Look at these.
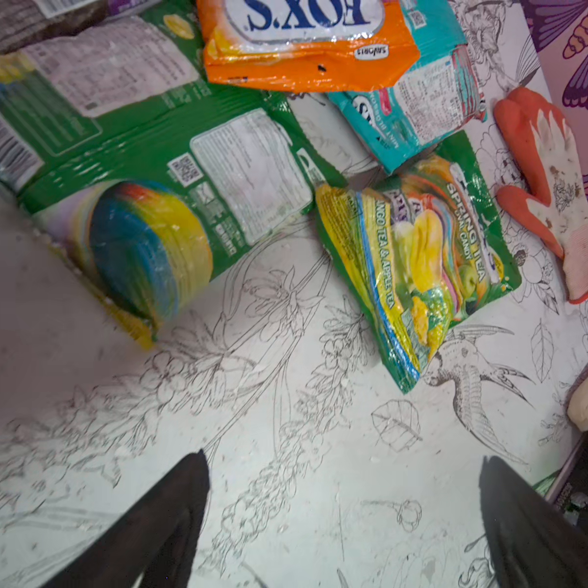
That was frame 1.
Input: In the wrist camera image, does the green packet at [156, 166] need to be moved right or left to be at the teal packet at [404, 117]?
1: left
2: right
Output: 2
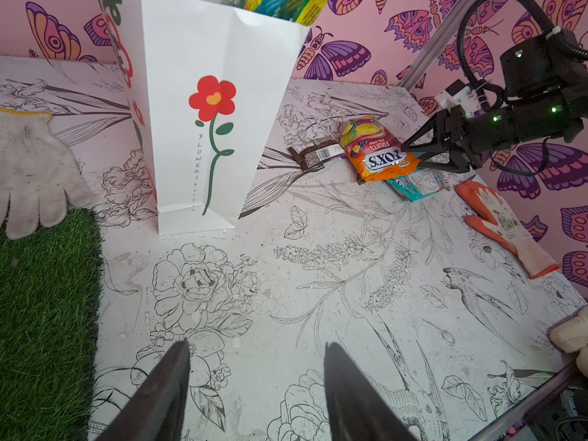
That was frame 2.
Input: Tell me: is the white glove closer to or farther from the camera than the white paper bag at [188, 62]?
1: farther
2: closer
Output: 1
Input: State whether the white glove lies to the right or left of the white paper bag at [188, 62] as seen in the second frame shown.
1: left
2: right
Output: 1
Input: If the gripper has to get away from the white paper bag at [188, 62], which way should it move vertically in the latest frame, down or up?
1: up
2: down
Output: 2
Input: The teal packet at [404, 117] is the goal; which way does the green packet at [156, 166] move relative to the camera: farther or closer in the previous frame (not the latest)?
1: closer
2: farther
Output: 2
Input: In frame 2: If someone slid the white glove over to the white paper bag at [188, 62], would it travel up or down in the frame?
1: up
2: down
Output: 1
